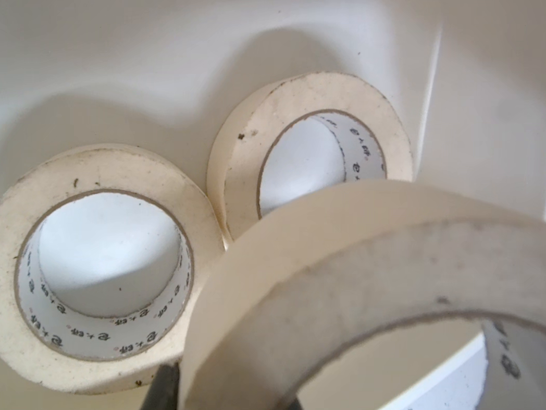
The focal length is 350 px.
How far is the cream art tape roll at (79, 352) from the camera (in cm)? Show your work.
Physical span ~ 11.3 cm
Edges: (42, 384), (141, 149)
Span in pixels = sqrt((141 - 42)**2 + (384 - 149)**2) = 255 px
Distance from the camera = focal length * physical span / span in pixels = 350 * 11.3 / 255 = 15.5 cm
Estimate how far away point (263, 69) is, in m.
0.20
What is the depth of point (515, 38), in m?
0.18
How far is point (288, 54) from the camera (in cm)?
20.5
